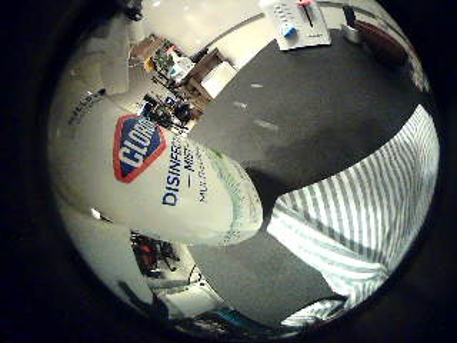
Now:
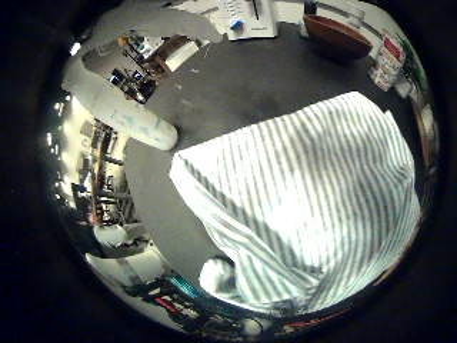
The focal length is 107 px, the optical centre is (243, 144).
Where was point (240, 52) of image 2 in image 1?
[305, 62]
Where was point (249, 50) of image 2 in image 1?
[314, 60]
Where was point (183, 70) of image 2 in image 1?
[237, 87]
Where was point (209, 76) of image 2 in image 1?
[283, 90]
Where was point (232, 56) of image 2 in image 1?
[298, 67]
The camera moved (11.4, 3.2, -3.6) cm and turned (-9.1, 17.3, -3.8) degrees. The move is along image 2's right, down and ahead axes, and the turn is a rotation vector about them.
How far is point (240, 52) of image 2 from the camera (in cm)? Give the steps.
Match in image 1: (305, 62)
Lens distortion: too large to triangulate
Estimated depth ≈ 24.2 cm
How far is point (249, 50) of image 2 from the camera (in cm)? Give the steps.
Match in image 1: (314, 60)
Lens distortion: too large to triangulate
Estimated depth ≈ 23.6 cm
